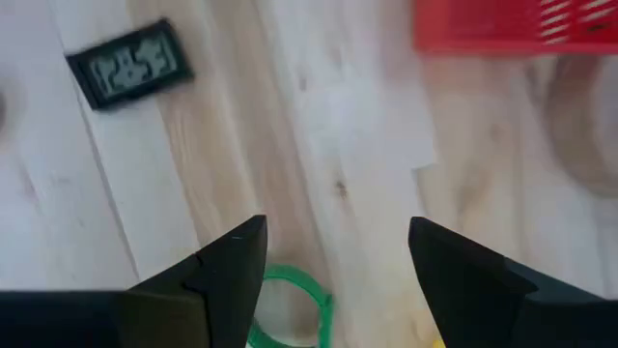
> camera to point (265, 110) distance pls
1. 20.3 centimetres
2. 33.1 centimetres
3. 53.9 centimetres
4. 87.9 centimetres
1.
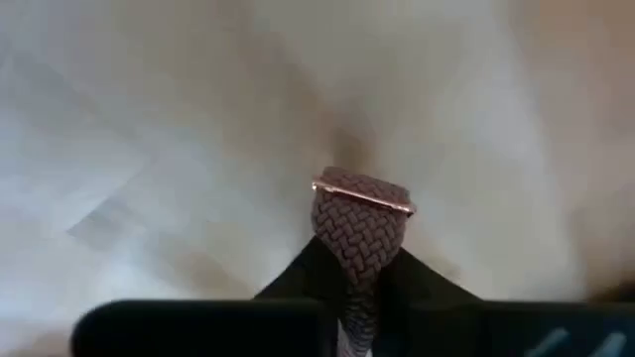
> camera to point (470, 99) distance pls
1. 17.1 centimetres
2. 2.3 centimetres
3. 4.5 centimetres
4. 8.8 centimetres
4.
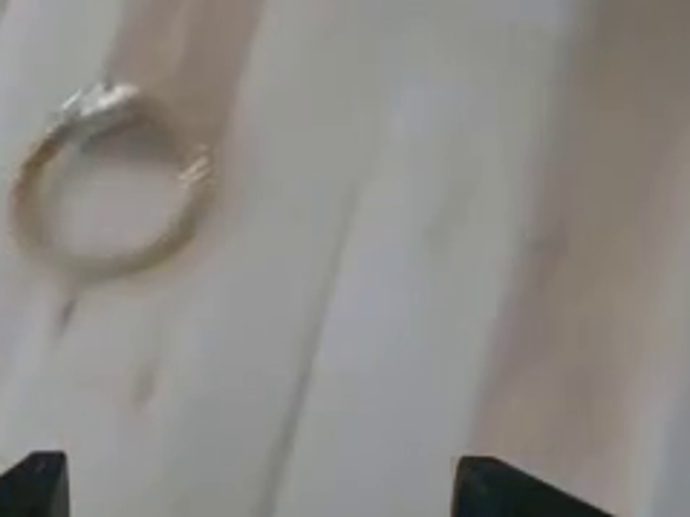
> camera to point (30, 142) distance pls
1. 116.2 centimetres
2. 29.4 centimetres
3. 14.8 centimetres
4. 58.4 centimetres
2.
